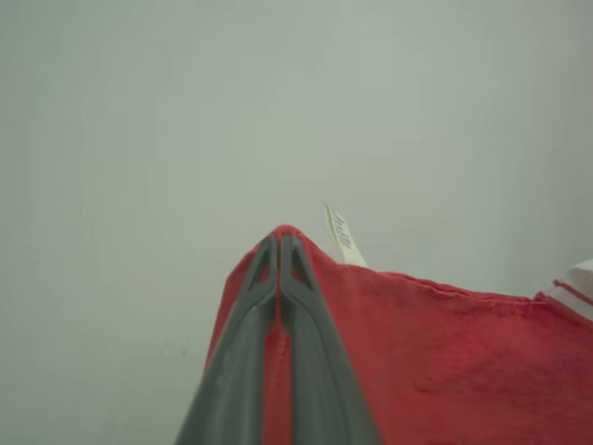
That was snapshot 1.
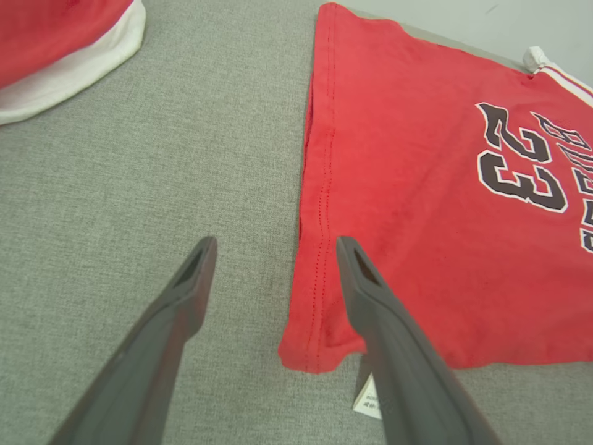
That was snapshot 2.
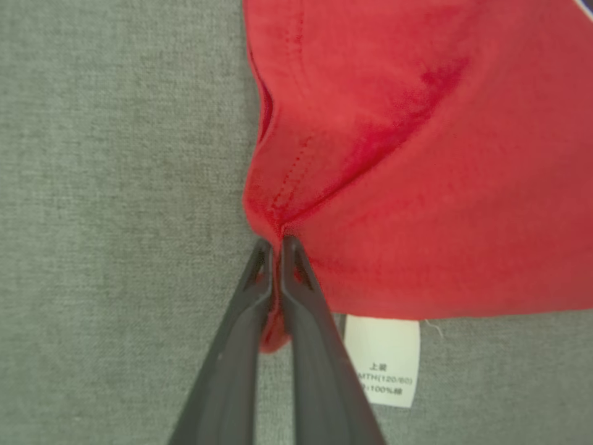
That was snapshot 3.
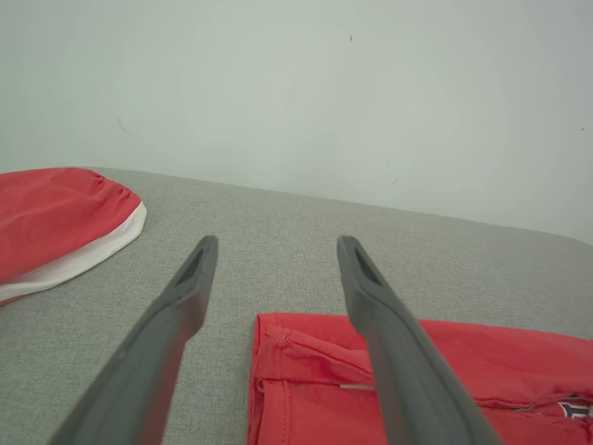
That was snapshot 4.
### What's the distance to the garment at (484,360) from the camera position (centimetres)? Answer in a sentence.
The depth of the garment at (484,360) is 25.5 centimeters.

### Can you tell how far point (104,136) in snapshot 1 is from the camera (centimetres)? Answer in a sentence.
Looking through the camera, point (104,136) in snapshot 1 is about 38.9 centimeters away.

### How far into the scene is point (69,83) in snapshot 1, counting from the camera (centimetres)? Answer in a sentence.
The camera sees point (69,83) in snapshot 1 at a depth of 37.1 centimeters.

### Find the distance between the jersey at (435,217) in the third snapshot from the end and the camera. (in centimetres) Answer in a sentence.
The jersey at (435,217) in the third snapshot from the end sits 20.0 centimeters from the camera.

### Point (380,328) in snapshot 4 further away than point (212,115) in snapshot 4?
nope

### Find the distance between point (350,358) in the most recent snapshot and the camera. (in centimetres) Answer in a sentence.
Point (350,358) in the most recent snapshot sits 19.4 centimeters from the camera.

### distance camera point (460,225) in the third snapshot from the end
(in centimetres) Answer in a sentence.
The camera is separated from point (460,225) in the third snapshot from the end by 20.2 centimeters.

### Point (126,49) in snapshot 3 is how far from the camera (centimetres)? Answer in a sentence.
The camera is separated from point (126,49) in snapshot 3 by 8.3 centimeters.

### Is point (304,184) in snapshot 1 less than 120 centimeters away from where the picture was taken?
yep

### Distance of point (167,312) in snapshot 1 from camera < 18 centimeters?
nope

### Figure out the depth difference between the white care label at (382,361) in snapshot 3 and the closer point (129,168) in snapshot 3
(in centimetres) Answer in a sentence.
The camera's distance to the white care label at (382,361) in snapshot 3 is greater than its distance to point (129,168) in snapshot 3 by 2.2 centimeters.

